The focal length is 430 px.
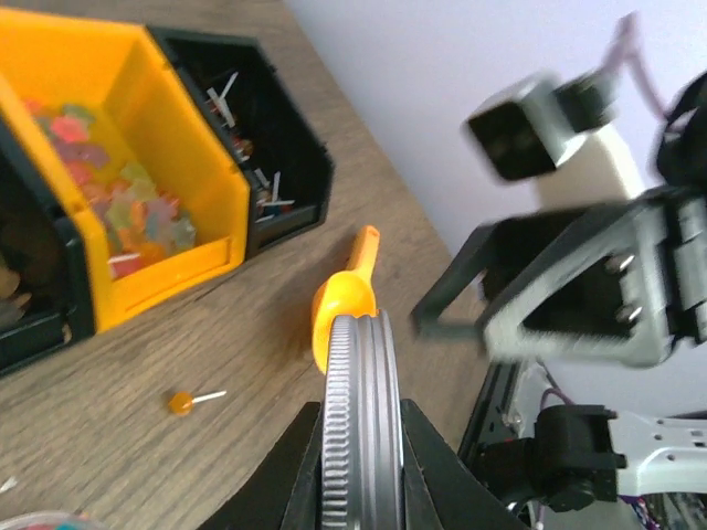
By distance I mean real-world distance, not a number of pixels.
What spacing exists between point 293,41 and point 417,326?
1.837 ft

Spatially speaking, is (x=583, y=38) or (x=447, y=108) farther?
(x=447, y=108)

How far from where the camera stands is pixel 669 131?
0.763 feet

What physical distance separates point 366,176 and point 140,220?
349mm

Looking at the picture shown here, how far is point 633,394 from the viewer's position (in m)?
0.70

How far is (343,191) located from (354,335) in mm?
464

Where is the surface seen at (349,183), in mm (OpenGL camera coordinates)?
(-11, 110, -562)

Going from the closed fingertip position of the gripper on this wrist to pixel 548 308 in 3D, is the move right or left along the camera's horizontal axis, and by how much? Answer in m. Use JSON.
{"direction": "right", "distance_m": 0.090}

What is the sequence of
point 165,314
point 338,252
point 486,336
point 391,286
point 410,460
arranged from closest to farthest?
1. point 410,460
2. point 486,336
3. point 165,314
4. point 338,252
5. point 391,286

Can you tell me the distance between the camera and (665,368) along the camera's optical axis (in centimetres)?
66.8

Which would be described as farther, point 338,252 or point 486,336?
point 338,252

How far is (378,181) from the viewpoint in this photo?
24.36 inches

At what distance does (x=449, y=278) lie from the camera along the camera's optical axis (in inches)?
8.15

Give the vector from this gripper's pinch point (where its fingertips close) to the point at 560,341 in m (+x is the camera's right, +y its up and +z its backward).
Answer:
(0.078, 0.006, -0.071)

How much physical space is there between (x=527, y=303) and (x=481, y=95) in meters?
0.54

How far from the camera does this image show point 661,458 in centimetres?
37.0

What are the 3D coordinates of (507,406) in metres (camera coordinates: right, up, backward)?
(0.208, -0.192, -0.598)

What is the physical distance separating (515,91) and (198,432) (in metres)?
0.28

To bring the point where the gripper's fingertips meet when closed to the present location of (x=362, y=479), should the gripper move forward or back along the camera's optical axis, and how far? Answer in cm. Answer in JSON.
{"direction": "back", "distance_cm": 2.6}

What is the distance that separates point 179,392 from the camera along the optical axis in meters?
0.29

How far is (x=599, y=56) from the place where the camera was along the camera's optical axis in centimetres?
54.3

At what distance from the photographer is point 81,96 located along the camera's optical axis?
312 mm

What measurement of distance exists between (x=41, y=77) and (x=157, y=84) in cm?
6.9

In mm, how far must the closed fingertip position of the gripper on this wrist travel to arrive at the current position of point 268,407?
268

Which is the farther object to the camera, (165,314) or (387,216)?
(387,216)

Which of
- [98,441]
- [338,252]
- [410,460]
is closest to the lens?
[410,460]

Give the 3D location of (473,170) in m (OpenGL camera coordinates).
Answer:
(0.178, 0.152, -0.667)
